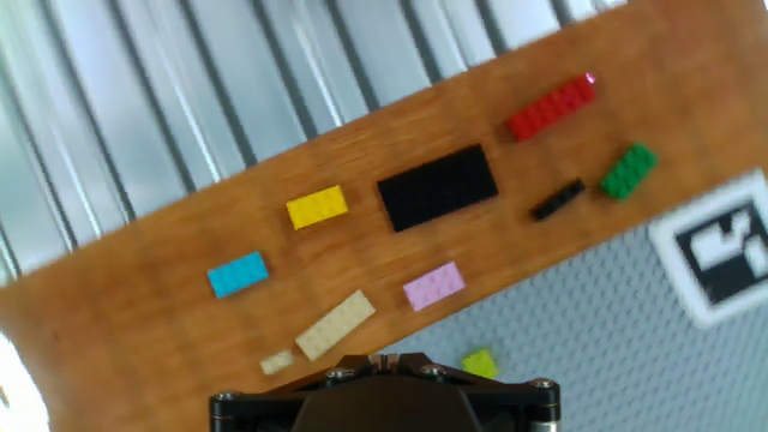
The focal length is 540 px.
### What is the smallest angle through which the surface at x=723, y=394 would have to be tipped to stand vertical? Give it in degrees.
88°

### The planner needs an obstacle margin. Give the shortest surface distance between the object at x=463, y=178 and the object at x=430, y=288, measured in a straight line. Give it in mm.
27mm

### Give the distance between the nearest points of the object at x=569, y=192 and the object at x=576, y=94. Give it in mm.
33mm

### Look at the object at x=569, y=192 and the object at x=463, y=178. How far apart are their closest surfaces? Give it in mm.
22mm

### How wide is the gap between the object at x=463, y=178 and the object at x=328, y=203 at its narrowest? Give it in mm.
20mm

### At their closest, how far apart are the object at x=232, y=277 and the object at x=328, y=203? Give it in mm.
27mm

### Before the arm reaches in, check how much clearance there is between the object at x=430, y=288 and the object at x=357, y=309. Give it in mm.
20mm

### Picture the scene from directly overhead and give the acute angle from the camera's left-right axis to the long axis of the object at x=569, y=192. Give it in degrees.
35°

